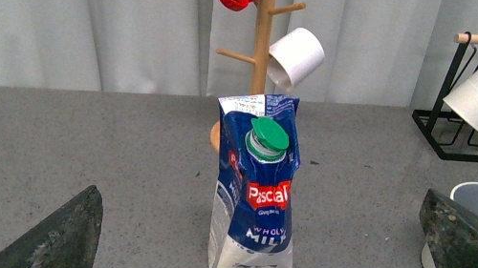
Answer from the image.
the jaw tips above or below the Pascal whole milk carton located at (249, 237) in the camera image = above
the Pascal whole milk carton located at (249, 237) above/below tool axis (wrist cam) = down: 6 in
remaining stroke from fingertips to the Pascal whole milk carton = 5 in
